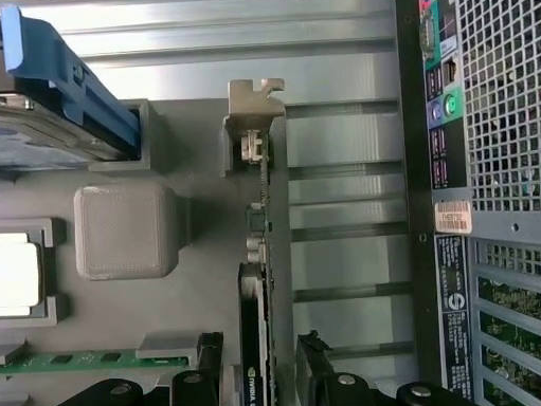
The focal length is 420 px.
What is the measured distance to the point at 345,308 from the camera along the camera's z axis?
267 mm

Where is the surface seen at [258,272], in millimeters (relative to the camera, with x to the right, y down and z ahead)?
(-5, 31, 187)

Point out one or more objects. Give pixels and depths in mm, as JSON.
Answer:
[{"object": "gpu", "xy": [255, 319], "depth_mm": 183}]

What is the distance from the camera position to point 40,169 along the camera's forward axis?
234 mm

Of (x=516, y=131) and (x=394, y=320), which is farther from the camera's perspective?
(x=394, y=320)

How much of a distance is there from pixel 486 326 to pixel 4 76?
0.856 ft

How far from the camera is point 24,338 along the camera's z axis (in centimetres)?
24.1

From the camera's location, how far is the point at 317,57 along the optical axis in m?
0.269

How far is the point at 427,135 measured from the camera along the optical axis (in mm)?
257

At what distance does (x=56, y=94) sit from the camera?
0.405 ft

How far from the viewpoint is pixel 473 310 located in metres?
0.254

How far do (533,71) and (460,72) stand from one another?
0.048 metres

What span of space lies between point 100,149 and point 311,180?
132 mm

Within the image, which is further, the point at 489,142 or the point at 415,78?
the point at 415,78

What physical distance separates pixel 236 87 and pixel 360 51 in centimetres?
15.7

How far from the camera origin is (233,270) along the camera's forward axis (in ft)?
0.843

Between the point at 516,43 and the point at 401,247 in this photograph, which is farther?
the point at 401,247

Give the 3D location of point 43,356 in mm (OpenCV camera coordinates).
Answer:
(-135, 92, 236)
